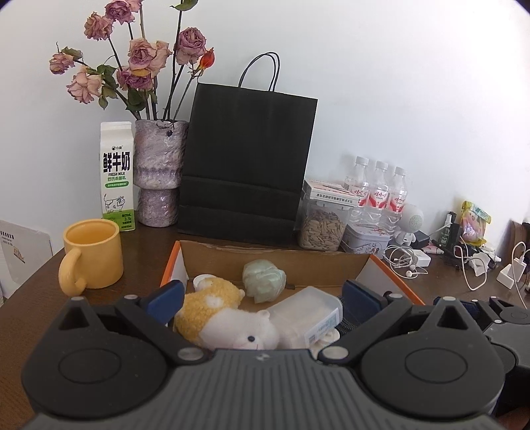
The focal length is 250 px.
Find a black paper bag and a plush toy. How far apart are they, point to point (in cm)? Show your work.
Black paper bag: at (249, 139), depth ≈ 47.6 cm
Plush toy: at (210, 320), depth ≈ 23.3 cm
Offset across the image ≈ 26.4 cm
Depth offset = 47.6 - 23.3 = 24.3 cm
Distance = √(offset across the image² + depth offset²) = √(26.4² + 24.3²) = 35.9 cm
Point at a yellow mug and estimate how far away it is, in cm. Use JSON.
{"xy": [92, 262], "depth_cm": 28.0}
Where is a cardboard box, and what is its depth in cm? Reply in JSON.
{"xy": [324, 271], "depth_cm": 40.1}
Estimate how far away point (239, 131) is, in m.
0.47
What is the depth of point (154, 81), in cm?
37.0
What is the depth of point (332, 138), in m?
0.58
